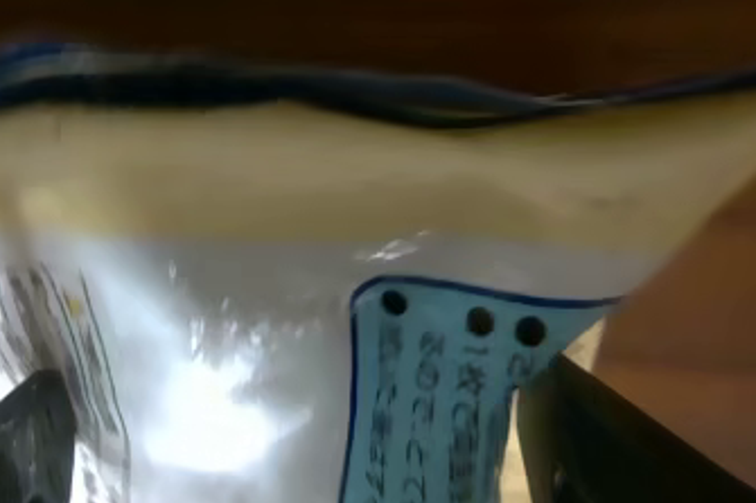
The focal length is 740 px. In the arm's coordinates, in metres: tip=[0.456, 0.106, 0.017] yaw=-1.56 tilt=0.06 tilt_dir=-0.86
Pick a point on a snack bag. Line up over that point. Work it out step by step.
Snack bag: pixel (294, 251)
Going straight down, the gripper lands at: (266, 355)
Gap right in the image ≈ 0.004 m
Gap up in the image ≈ 0.017 m
Image right, in the arm's axes = (cos(yaw), sin(yaw)) = (cos(-1.56), sin(-1.56)) = (0.011, -1.000)
Image up, in the arm's axes = (-sin(yaw), cos(yaw)) = (1.000, 0.011)
Move = gap right × image right + gap up × image up = 0.004 × (0.011, -1.000) + 0.017 × (1.000, 0.011) = (0.017, -0.004) m
Goal = tip + move = (0.456, 0.106) + (0.017, -0.004) = (0.473, 0.102) m
Length of the move = √(0.017² + (-0.004)²) = 0.017 m
Lined up before moving (within 0.02 m)? 0.017 < 0.02, so yes
